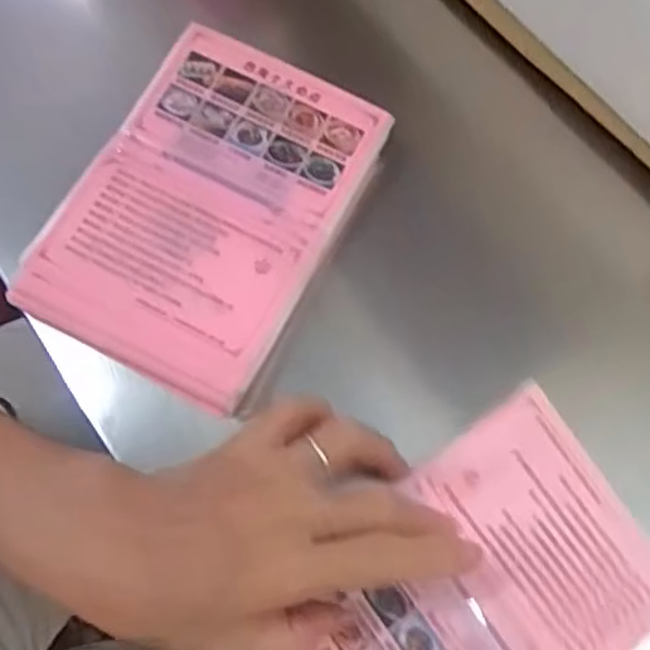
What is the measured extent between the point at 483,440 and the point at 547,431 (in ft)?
0.11

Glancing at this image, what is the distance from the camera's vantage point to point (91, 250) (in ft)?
1.16

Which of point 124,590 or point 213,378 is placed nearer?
point 124,590

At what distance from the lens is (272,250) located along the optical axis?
0.36 meters

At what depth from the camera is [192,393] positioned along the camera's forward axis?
336 millimetres

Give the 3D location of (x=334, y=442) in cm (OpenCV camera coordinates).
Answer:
(0.4, 5.0, 30.1)

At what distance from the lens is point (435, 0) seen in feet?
1.61

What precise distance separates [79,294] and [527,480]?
22.9 cm

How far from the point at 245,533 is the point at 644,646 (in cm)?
18.9

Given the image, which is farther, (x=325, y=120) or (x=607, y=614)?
(x=325, y=120)

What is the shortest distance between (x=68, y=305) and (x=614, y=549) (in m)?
0.28

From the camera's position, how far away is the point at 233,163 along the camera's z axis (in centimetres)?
37.7

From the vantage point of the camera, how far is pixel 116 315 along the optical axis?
0.34m

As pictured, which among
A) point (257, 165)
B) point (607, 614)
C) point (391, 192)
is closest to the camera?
point (607, 614)

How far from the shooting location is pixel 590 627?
1.033 feet

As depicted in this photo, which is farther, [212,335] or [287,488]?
[212,335]

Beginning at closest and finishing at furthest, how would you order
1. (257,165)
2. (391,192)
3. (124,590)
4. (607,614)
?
(124,590), (607,614), (257,165), (391,192)

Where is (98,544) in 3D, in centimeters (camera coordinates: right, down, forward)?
(-8.5, 8.2, 26.7)

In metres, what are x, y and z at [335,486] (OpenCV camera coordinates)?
(0.004, 0.066, 0.293)

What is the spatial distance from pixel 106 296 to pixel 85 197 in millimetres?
56

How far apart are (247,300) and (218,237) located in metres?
0.04

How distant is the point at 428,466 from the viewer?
13.07 inches

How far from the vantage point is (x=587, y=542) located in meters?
0.33
